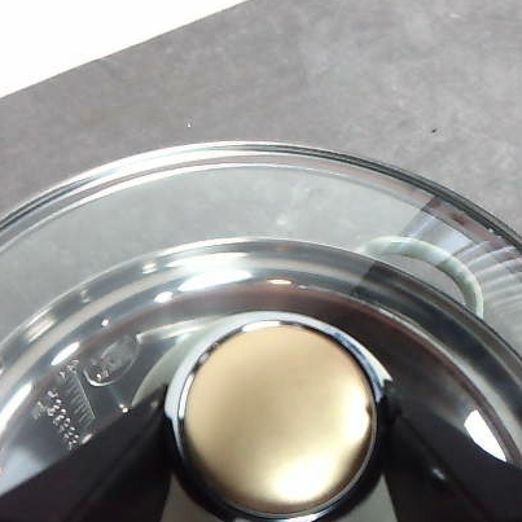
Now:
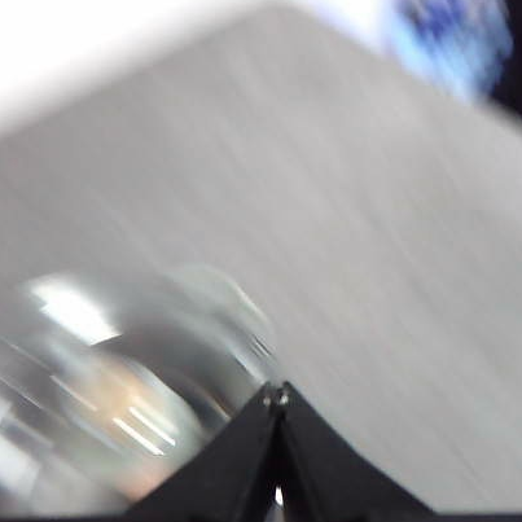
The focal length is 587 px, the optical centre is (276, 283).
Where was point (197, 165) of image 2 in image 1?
[360, 126]
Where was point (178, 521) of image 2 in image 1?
on the gripper
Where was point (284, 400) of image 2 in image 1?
on the gripper
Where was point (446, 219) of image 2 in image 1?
out of view
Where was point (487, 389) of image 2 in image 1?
out of view
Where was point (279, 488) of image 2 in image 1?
on the gripper
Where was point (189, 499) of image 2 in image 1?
on the gripper
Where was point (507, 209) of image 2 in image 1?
out of view
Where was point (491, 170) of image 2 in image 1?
out of view
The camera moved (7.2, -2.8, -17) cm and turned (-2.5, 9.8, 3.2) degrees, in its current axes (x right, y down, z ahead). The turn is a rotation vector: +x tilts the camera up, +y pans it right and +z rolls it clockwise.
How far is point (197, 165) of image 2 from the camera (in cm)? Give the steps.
Same point in image 1: (360, 126)
Lens distortion: small
Without the rotation = (360, 126) rotated by (2.5, -9.8, -3.2) degrees = (250, 98)
Shift in y = 98 - 165 = -67 px
Pixels from centre = 98 - 283 = -185 px
Depth = (focal length · move down - pixels from centre · move ahead) / shift = (587 · (-2.8) - (-185) · (-17)) / (-67) = (-1643.6 - 3145) / (-67) = -4788.6 / (-67) = 71.5 cm
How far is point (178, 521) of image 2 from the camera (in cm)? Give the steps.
Same point in image 1: it moves with the camera, so can't triangulate
Estimated depth ≈ 5.7 cm
